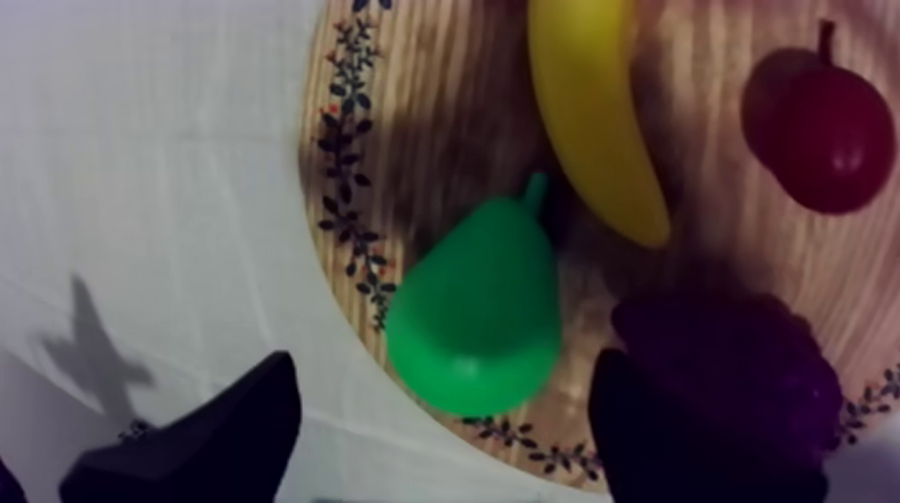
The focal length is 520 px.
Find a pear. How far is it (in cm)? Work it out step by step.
Position in the image: (476, 315)
Edges: (460, 222), (486, 417)
Size in the image = sqrt((486 - 460)**2 + (417 - 222)**2) = 197 px
True size ~ 7.2 cm
Depth = focal length * true size / size in the image = 520 * 7.2 / 197 = 19.0 cm
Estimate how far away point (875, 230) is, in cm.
16.2
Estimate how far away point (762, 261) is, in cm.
18.5
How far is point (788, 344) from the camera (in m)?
0.16
